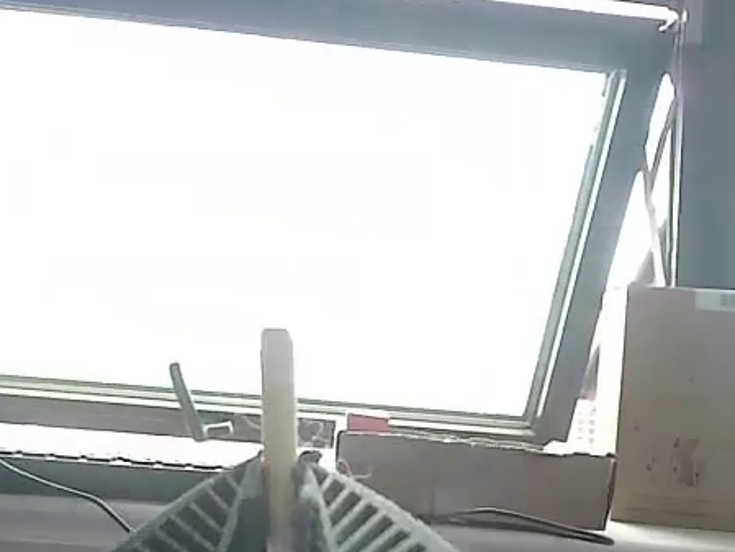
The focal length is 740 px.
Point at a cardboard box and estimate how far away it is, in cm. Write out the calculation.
Position in the image: (730, 415)
Edge pixels: (723, 532), (729, 291)
Size in pixels = sqrt((729 - 723)^2 + (532 - 291)^2) = 241 px
True size: about 18.2 cm
Distance = focal length * true size / size in pixels = 740 * 18.2 / 241 = 55.9 cm
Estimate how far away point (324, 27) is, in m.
0.735
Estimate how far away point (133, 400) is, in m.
0.866
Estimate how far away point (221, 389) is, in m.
0.882
